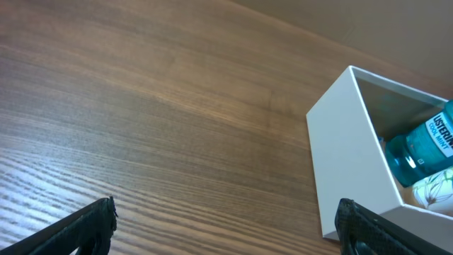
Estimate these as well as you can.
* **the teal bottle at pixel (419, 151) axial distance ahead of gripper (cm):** 19.7
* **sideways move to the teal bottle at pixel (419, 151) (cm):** right by 26.4
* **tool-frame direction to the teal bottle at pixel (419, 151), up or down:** down
